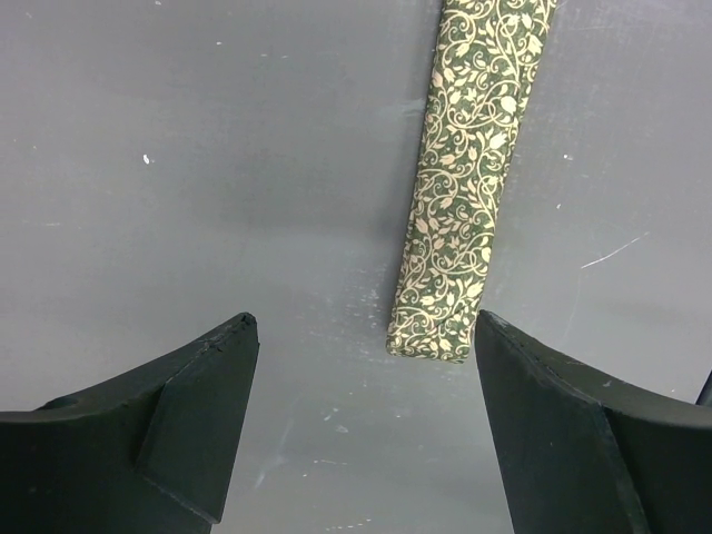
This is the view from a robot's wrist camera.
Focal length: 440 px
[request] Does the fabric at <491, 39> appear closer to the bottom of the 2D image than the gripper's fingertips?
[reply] No.
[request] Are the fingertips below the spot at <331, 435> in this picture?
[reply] No.
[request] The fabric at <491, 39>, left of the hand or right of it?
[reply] Right.
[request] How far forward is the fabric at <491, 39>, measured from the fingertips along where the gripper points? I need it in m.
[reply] 0.084 metres.
